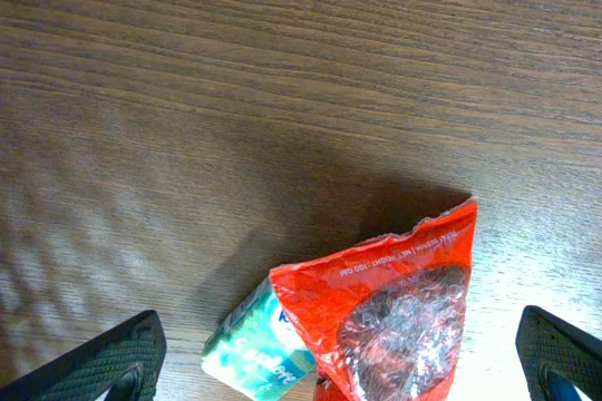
<question>Determine whether the packet at (256, 357) must be displaced right or left in the image frame to align with the gripper.</question>
<answer>right</answer>
<question>The red snack bag at (372, 299) stays put; if you carried the packet at (256, 357) there, would you move it right or left across the image?</question>
<answer>right</answer>
<question>If the camera-carrying gripper advances 5 cm, do the fingertips travel past the point even with the packet at (256, 357)? Reply YES or NO.</question>
<answer>NO</answer>
